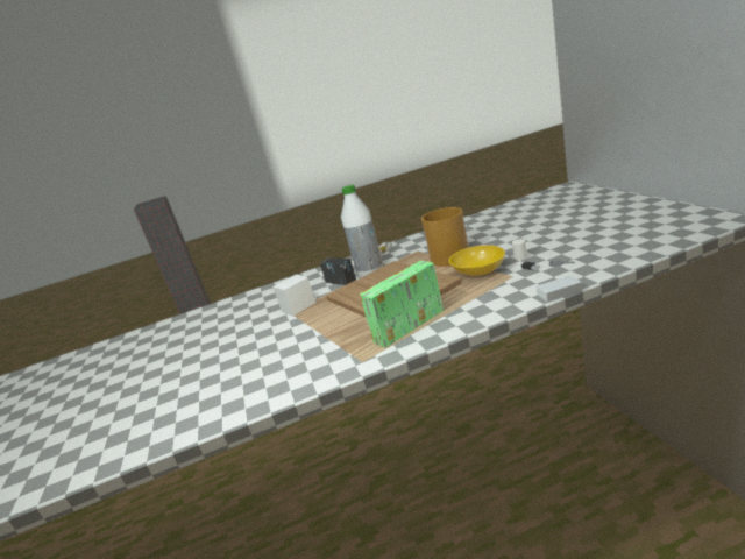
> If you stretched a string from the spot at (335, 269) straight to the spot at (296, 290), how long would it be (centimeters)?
12
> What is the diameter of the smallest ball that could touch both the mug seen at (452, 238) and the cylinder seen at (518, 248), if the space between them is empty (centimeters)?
10
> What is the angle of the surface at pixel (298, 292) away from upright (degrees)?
0
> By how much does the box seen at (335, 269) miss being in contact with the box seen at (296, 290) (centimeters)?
8
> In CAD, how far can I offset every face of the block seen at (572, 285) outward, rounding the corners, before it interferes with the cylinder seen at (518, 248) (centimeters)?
15
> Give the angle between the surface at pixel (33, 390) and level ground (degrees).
0
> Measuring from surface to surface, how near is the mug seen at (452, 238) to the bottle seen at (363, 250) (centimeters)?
11
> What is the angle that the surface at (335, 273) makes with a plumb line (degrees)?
0
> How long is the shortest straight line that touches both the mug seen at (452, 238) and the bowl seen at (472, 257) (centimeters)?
1
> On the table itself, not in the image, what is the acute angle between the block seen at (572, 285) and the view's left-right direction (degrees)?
12
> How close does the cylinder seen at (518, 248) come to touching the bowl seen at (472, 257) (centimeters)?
2
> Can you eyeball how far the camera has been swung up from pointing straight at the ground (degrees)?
68
